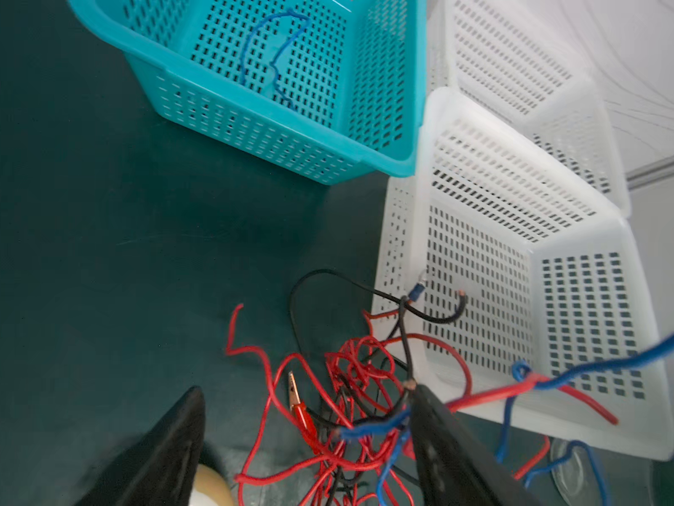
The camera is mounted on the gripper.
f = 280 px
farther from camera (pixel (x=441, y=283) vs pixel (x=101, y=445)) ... pixel (x=441, y=283)
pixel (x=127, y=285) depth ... 8.0 inches
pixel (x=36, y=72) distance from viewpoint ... 8.0 inches
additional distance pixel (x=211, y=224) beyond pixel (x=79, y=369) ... 2.7 inches
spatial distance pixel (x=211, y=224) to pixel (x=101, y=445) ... 6.6 inches
